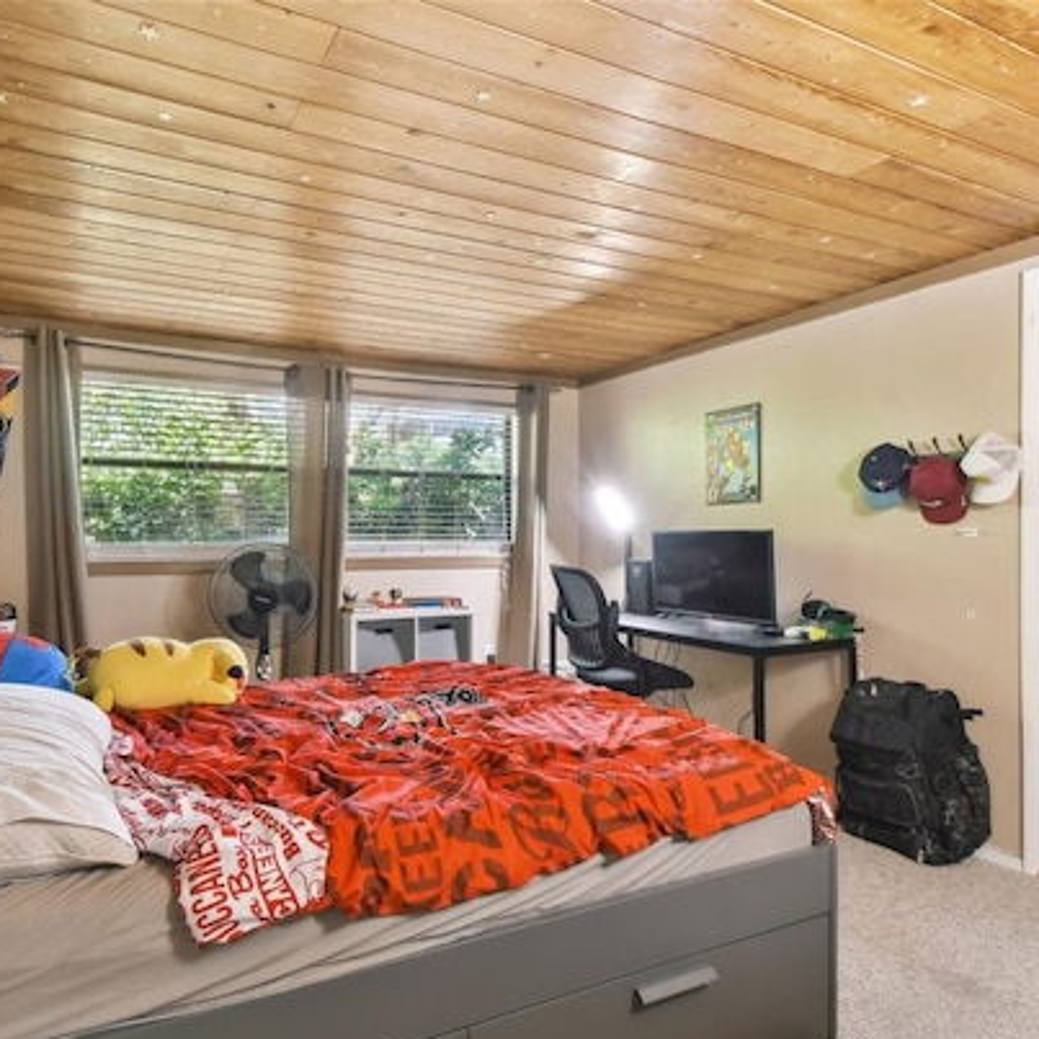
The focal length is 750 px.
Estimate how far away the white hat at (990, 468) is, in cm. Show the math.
Edge pixels: (990, 431), (990, 506)
True size ≈ 27.3 cm
Apparent size = 506 - 431 = 75 px
Distance = focal length × true size / apparent size = 750 × 27.3 / 75 = 273.0 cm
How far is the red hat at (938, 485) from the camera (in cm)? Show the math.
Edge pixels: (938, 453), (938, 525)
True size ≈ 27.5 cm
Apparent size = 525 - 453 = 72 px
Distance = focal length × true size / apparent size = 750 × 27.5 / 72 = 286.5 cm
